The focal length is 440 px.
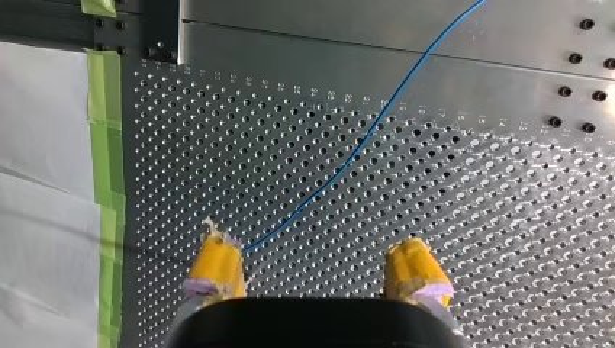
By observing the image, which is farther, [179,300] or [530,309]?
[179,300]

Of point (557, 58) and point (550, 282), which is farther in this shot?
point (550, 282)

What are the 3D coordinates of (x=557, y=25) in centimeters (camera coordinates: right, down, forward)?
(22.9, -14.8, 40.3)

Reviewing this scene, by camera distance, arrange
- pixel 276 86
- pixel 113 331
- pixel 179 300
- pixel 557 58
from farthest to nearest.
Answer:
1. pixel 113 331
2. pixel 179 300
3. pixel 276 86
4. pixel 557 58

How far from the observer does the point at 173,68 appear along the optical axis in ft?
1.739

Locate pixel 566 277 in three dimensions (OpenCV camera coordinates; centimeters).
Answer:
(27.6, 9.8, 47.2)

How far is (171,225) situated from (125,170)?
0.320ft

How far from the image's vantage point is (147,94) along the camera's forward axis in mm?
551

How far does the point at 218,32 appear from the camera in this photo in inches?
19.68

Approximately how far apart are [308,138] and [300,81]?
64 millimetres

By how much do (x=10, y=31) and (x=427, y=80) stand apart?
0.550m

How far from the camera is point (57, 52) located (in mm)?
572

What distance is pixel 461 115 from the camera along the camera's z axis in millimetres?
451

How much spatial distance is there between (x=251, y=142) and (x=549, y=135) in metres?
0.322

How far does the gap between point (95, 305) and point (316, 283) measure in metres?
0.384

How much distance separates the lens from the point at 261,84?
1.654 ft

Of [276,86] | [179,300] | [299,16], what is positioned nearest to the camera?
[299,16]

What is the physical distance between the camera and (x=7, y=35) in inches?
23.27

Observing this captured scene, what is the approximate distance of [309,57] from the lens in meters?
0.478

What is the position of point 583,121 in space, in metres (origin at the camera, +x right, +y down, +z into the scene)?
(0.264, -0.063, 0.421)

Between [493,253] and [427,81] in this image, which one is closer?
[427,81]

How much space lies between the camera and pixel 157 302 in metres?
0.657

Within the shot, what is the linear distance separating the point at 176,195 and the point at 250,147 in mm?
133
